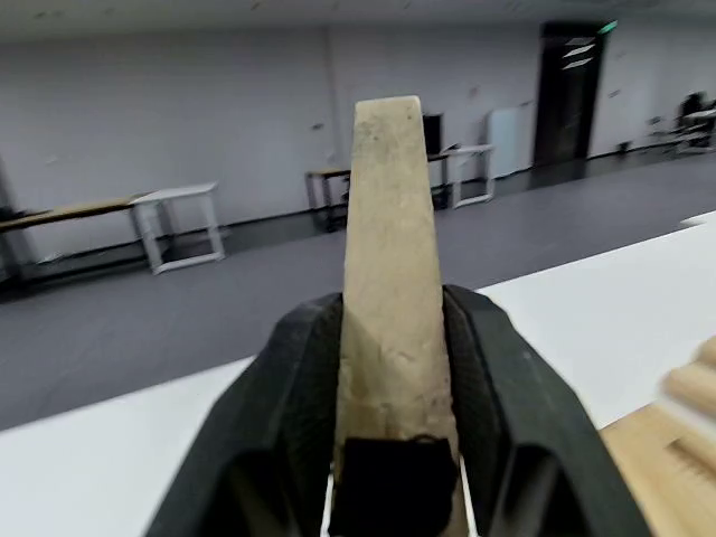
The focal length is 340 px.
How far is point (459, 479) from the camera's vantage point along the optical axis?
69 millimetres

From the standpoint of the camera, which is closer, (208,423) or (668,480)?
(208,423)

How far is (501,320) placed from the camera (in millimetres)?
70

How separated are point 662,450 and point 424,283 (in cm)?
26.8

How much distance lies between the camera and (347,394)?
0.08 m

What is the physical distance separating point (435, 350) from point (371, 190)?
56 mm

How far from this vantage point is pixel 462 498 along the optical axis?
2.64 inches

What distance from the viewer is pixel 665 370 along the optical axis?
328mm

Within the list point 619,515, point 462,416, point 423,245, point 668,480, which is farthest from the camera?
point 668,480

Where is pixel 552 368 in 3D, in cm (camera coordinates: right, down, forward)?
(3.3, 1.5, 6.1)

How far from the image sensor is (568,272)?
1.733 feet

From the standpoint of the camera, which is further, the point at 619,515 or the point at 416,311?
the point at 416,311

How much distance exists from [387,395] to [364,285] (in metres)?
0.03

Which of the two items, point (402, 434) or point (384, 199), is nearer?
point (402, 434)

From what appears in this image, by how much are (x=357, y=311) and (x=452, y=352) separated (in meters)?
0.03

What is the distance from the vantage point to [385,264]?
0.09m

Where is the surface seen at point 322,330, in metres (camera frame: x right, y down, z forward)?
(-0.010, 0.010, 0.074)

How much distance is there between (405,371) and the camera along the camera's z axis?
0.08 m

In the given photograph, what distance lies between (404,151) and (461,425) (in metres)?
0.09

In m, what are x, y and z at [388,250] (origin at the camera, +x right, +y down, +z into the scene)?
(0.005, -0.010, 0.095)

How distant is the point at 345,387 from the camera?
0.08 metres

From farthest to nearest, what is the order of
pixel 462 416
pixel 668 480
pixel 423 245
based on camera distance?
pixel 668 480 → pixel 423 245 → pixel 462 416

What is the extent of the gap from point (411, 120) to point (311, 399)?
4.12 inches
